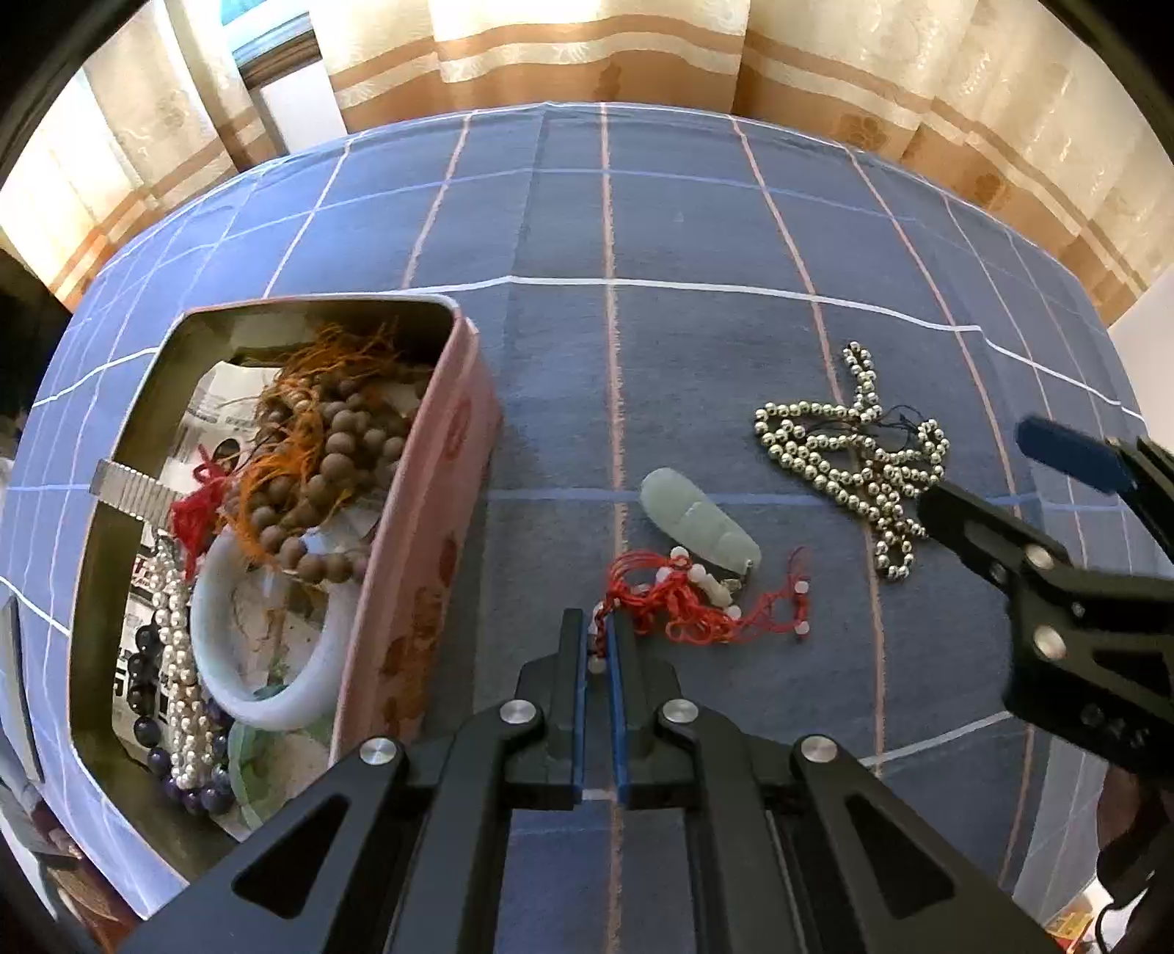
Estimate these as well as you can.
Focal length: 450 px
Given the pale green jade pendant, is the pink tin box at column 419, row 529 left or right of it in the image?
Answer:
left
Is the width of the pale green jade pendant over 3.9 cm?
Answer:
no
